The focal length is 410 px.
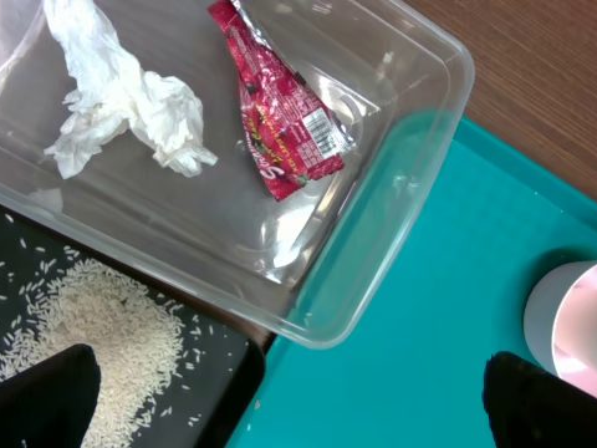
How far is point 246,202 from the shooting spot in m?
0.308

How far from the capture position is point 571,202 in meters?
0.346

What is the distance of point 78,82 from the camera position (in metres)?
0.226

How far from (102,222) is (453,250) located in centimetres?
27.5

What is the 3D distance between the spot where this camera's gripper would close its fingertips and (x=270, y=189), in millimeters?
199

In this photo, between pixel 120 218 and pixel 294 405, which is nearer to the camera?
pixel 120 218

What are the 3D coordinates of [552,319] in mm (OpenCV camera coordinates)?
(193, 72, 307)

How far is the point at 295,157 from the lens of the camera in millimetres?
284

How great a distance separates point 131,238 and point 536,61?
36.1 cm

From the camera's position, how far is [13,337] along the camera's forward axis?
0.284m

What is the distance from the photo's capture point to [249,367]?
0.314m

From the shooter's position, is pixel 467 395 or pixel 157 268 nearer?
pixel 157 268

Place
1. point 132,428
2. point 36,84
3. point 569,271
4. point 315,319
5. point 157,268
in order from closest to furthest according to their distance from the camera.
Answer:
1. point 157,268
2. point 315,319
3. point 36,84
4. point 132,428
5. point 569,271

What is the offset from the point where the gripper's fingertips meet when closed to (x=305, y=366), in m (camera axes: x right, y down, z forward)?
(0.008, 0.079, 0.226)

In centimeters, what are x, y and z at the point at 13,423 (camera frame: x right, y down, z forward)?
(-4.8, 3.4, 6.6)

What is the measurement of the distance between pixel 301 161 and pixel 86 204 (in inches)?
6.17

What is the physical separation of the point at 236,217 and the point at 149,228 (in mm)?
64

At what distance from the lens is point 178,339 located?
303mm

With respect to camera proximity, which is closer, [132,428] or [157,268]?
[157,268]

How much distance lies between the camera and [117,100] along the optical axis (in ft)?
0.774

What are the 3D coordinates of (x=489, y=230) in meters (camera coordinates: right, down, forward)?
(0.161, 0.006, 0.341)

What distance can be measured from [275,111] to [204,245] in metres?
0.112

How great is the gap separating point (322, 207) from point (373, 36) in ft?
0.411

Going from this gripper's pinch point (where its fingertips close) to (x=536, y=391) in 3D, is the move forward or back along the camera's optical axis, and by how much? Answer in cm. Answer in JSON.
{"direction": "back", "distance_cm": 1.8}

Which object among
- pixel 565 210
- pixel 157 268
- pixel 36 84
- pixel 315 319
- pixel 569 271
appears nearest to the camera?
pixel 157 268

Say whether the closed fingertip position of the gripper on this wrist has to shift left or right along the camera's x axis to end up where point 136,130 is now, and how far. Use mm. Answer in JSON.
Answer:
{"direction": "left", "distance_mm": 99}

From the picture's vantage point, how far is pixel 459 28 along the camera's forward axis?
1.089 feet
